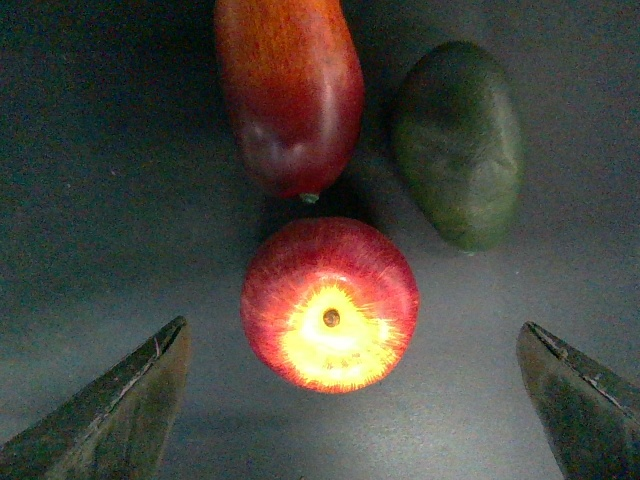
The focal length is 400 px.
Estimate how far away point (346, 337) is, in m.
0.15
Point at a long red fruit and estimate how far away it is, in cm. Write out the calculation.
Location: (290, 90)
Endpoints: (224, 98), (363, 98)
Size in pixels = 363 - 224 = 139 px
True size ≈ 6.0 cm
Depth = focal length · true size / size in pixels = 400 · 6.0 / 139 = 17.3 cm
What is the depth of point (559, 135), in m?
0.21
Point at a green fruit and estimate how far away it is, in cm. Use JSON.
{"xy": [460, 140], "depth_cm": 16.3}
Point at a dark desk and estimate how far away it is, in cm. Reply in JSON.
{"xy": [90, 200], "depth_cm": 21.2}
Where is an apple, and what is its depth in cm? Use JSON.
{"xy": [330, 315], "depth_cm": 15.1}
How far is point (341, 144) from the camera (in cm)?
17.1
